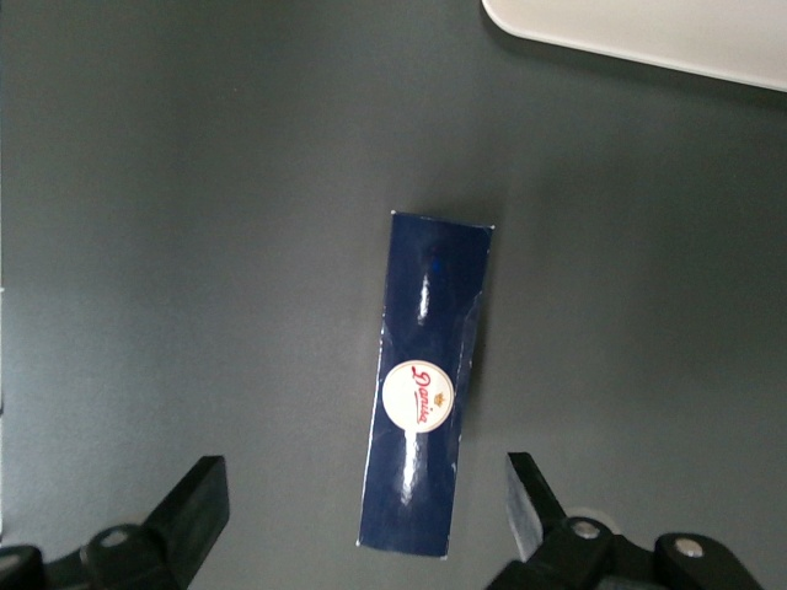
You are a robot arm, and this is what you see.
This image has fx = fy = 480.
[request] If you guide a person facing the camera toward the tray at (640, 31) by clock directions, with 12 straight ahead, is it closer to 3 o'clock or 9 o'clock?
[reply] 9 o'clock
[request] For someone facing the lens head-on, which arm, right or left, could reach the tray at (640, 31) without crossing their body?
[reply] left
